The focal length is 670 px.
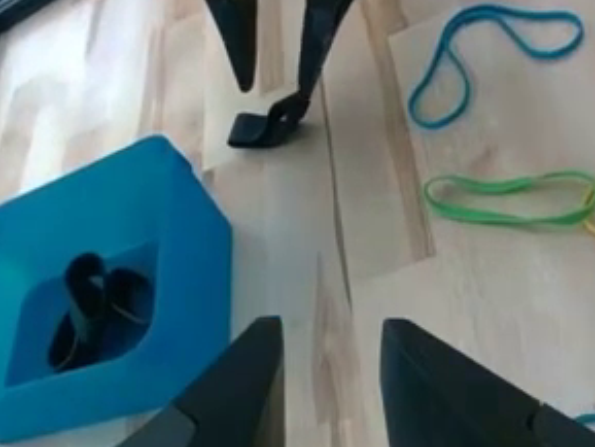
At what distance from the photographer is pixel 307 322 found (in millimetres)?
319

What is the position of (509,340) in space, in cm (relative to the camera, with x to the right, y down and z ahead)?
(8.4, 4.7, 26.8)

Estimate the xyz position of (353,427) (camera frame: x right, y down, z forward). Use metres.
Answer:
(0.023, 0.086, 0.280)

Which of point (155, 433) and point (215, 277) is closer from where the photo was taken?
point (155, 433)

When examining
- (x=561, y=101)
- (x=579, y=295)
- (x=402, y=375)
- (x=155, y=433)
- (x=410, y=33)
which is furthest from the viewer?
(x=410, y=33)

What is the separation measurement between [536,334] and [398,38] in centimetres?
20.1

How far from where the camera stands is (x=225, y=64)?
465 millimetres

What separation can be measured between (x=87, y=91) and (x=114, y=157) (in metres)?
0.22

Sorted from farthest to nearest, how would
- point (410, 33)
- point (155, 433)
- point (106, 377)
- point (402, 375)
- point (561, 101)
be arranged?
1. point (410, 33)
2. point (561, 101)
3. point (106, 377)
4. point (402, 375)
5. point (155, 433)

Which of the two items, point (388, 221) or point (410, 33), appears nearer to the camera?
point (388, 221)

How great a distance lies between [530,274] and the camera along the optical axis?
278 millimetres

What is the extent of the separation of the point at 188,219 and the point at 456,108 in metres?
0.15

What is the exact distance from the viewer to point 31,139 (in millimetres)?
549

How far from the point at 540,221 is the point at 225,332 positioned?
157 millimetres

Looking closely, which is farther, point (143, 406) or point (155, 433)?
point (143, 406)

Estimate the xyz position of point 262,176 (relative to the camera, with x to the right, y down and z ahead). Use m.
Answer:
(-0.021, -0.027, 0.387)

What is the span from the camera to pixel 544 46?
336 mm

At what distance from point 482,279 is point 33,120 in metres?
0.43

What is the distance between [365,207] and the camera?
0.34m

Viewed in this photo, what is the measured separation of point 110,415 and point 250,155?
6.60 inches

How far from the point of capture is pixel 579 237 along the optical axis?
27.5cm

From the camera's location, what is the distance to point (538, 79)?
32.7cm

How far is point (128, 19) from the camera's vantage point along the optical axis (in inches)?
22.51
